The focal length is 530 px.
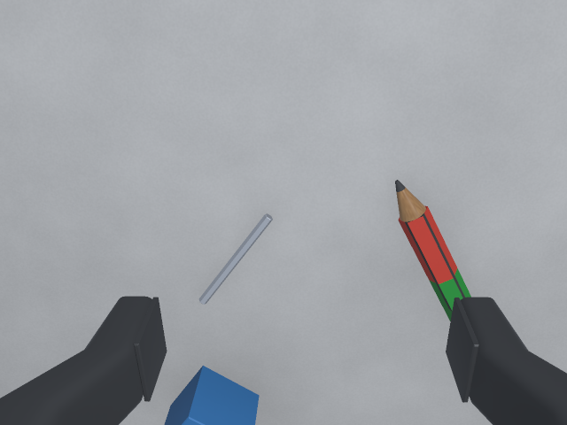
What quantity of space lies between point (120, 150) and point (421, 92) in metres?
0.097

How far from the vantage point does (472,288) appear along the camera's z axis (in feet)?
0.615

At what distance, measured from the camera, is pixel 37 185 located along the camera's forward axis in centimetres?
18.0

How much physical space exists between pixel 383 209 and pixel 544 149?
5.4 centimetres

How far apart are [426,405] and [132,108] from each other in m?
0.160

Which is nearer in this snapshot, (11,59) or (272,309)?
(11,59)

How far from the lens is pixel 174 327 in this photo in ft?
0.665

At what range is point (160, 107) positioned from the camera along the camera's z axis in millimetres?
165

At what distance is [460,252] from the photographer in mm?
181

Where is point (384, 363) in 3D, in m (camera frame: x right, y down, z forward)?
(0.040, 0.059, 0.205)

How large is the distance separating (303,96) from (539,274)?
0.344ft

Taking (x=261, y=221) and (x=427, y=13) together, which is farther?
(x=261, y=221)

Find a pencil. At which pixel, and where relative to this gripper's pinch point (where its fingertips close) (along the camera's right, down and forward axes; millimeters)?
(430, 249), offset (42, -16, 41)

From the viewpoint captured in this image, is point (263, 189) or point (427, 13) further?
point (263, 189)

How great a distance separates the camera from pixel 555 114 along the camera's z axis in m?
0.158

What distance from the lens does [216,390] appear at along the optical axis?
0.669 ft

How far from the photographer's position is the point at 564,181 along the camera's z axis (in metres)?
0.167

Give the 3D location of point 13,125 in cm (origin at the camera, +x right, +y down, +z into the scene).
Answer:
(-8.6, -2.8, 17.1)
